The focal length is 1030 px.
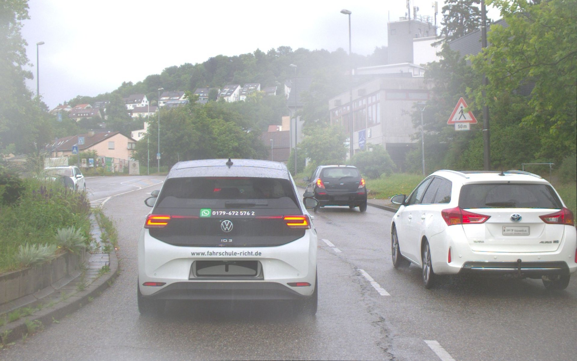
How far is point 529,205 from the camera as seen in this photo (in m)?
11.4

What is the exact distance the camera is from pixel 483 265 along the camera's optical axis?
37.0ft

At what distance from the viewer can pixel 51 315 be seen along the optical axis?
31.4 feet

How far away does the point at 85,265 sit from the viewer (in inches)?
520

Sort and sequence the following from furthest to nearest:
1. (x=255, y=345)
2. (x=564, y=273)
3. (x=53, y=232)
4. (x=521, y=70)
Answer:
(x=521, y=70) → (x=53, y=232) → (x=564, y=273) → (x=255, y=345)

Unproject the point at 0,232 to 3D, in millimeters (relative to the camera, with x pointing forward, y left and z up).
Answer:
(11798, 3282, -632)

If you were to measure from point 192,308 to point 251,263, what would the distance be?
664 mm

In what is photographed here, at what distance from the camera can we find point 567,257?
450 inches

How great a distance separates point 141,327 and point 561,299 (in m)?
5.04

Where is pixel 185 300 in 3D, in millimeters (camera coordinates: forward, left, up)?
(9378, 923, -1123)

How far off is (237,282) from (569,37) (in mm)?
17552

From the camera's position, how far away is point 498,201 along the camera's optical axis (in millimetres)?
11473

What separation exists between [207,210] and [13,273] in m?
2.09

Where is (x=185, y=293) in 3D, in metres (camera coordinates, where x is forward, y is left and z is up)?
(9.23, 0.91, -1.04)

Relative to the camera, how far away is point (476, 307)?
1118 cm

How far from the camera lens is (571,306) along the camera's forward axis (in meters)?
11.3

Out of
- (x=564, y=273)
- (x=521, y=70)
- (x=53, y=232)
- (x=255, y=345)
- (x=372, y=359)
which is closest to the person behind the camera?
(x=372, y=359)

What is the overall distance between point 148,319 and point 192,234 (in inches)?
33.8

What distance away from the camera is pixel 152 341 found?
29.5 feet

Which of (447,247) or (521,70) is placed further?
(521,70)

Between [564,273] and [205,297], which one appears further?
[564,273]

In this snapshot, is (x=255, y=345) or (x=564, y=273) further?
(x=564, y=273)

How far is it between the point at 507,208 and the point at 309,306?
3205 mm
